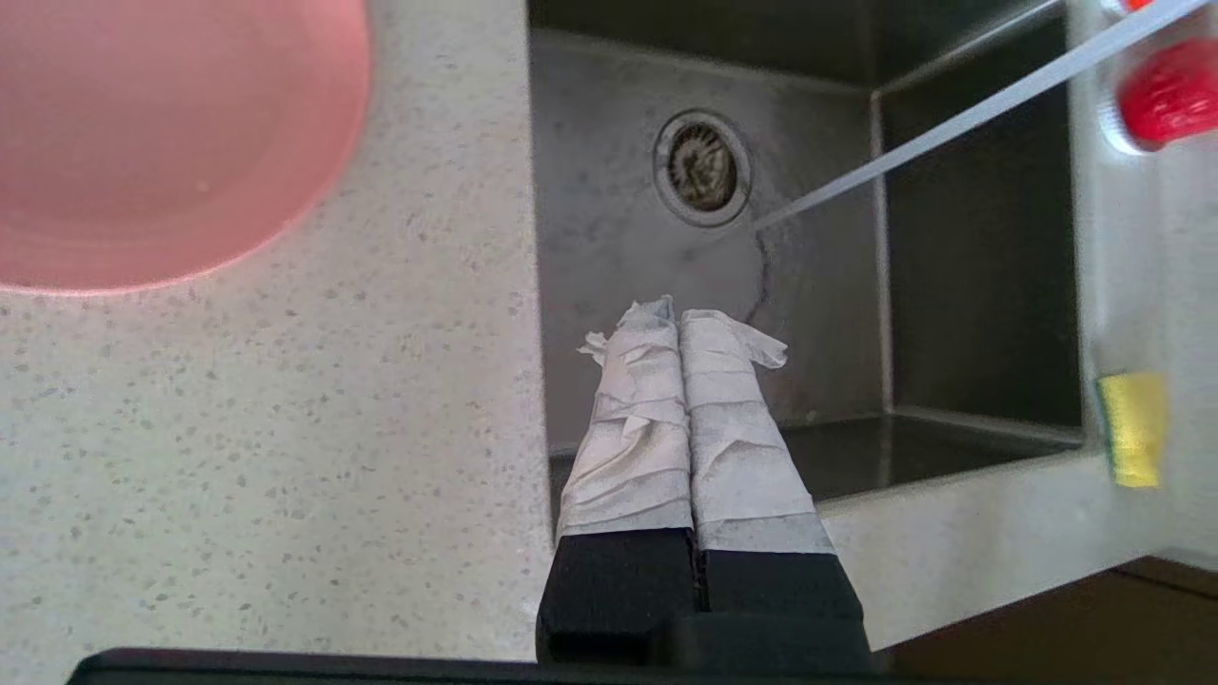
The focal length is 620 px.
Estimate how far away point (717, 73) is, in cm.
62.9
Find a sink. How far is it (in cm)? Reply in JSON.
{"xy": [609, 219], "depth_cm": 57.6}
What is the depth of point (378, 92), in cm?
28.0
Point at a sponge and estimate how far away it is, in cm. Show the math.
Pixel: (1131, 427)
Edge pixels: (1130, 373), (1146, 487)
Size in pixels = √((1146 - 1130)² + (487 - 373)²) = 115 px
Real size ≈ 9.6 cm
Distance = focal length × real size / size in pixels = 620 × 9.6 / 115 = 51.8 cm
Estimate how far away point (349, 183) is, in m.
0.27
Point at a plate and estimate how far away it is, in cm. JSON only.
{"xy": [162, 133], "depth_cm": 23.8}
